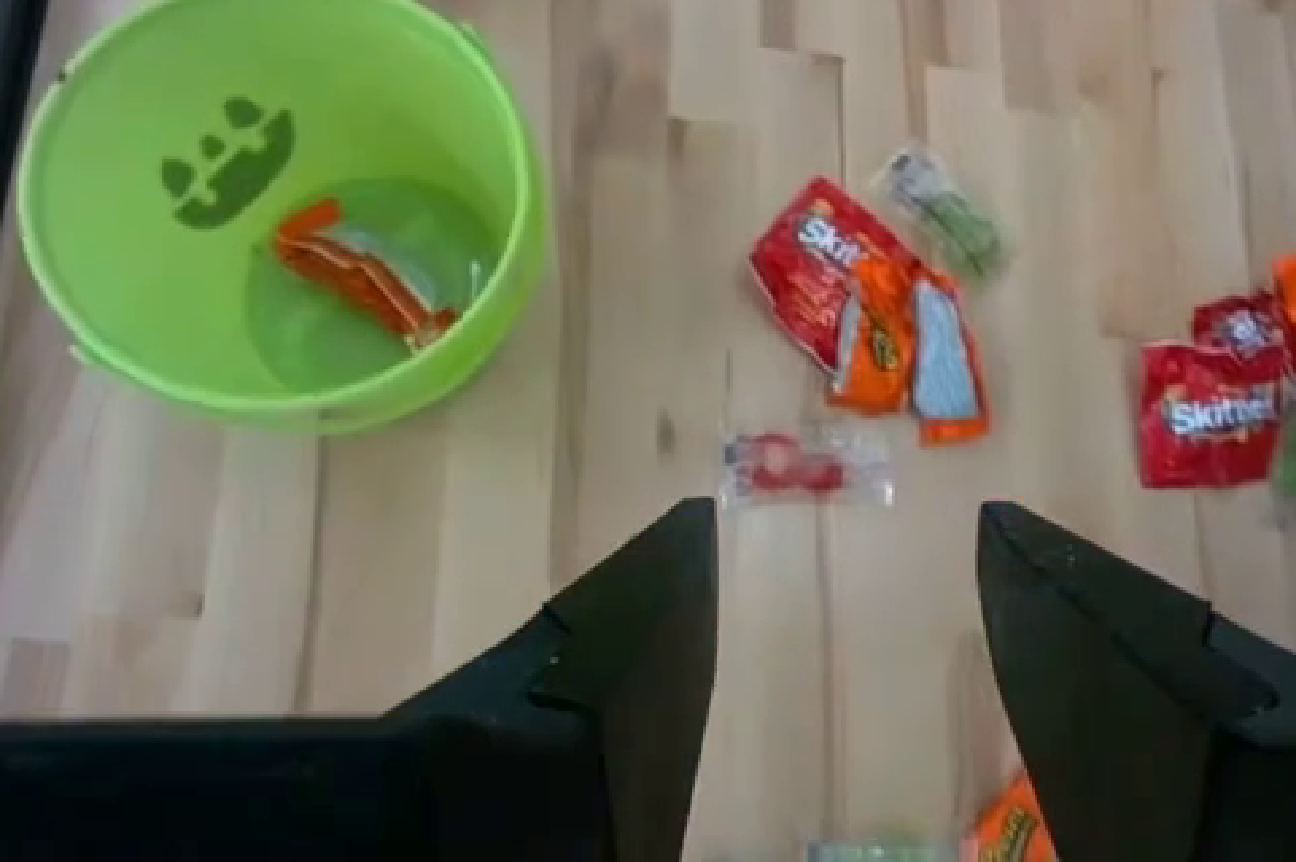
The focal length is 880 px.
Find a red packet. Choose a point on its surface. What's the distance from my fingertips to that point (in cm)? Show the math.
Where the fingertips would meet: at (853, 538), depth ≈ 11.0 cm
Red packet: at (1211, 389), depth ≈ 42.4 cm
Ahead = object depth − fingertip depth = 42.4 − 11.0 = 31.4 cm
Right of the fingertips ≈ 20.4 cm
Down from the fingertips ≈ -1.7 cm
Straight-line distance = √(ahead² + right² + down²) = √(31.4² + 20.4² + (-1.7)²) = 37.5 cm
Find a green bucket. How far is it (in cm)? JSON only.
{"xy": [284, 92], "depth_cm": 32.7}
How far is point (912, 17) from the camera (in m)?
0.459
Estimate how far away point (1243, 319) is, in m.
0.439
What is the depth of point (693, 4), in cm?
43.8
